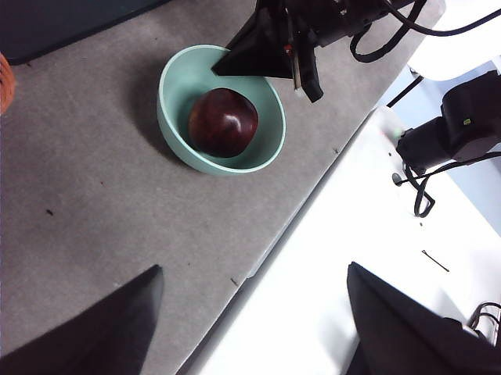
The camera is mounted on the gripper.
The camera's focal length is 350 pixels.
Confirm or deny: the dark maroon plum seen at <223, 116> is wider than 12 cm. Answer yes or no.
No
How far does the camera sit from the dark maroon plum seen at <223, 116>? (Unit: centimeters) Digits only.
30.0
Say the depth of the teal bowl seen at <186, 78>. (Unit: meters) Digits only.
0.330
